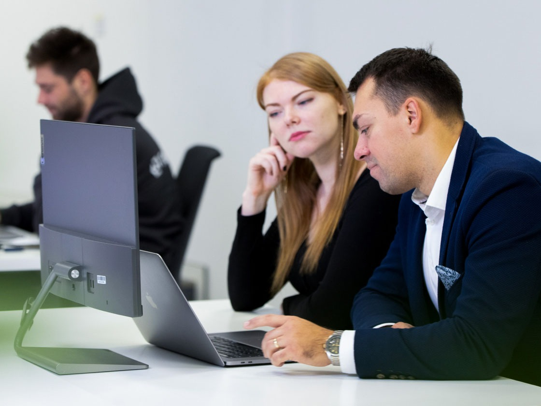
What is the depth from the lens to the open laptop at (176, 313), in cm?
288.8
